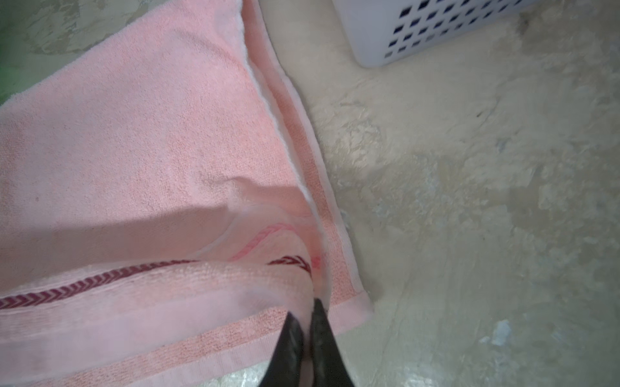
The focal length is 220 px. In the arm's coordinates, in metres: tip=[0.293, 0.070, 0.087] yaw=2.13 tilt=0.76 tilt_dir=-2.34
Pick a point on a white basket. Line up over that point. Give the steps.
White basket: pixel (390, 28)
Where the gripper would land: (323, 290)
Error right in the image ≈ 0.054 m
Error up in the image ≈ 0.152 m
Image right, in the arm's axes = (cos(yaw), sin(yaw)) = (cos(2.13), sin(2.13)) = (-0.531, 0.848)
Image up, in the arm's axes = (-sin(yaw), cos(yaw)) = (-0.848, -0.531)
Move = error right · image right + error up · image up = 0.054 · (-0.531, 0.848) + 0.152 · (-0.848, -0.531) = (-0.158, -0.035) m
Target = tip + move = (0.293, 0.070) + (-0.158, -0.035) = (0.135, 0.035) m
Distance to move = √((-0.158)² + (-0.035)²) = 0.162 m
Already lined up (within 0.02 m)? 0.162 ≥ 0.02, so no
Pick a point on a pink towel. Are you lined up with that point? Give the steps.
Pink towel: pixel (173, 231)
Where the gripper would land: (323, 290)
Error right in the image ≈ -0.129 m
Error up in the image ≈ 0.042 m
Image right, in the arm's axes = (cos(yaw), sin(yaw)) = (cos(2.13), sin(2.13)) = (-0.531, 0.848)
Image up, in the arm's axes = (-sin(yaw), cos(yaw)) = (-0.848, -0.531)
Move = error right · image right + error up · image up = -0.129 · (-0.531, 0.848) + 0.042 · (-0.848, -0.531) = (0.033, -0.132) m
Target = tip + move = (0.293, 0.070) + (0.033, -0.132) = (0.326, -0.062) m
Distance to move = √(0.033² + (-0.132)²) = 0.136 m
Lined up (within 0.02 m)? 0.136 ≥ 0.02, so no
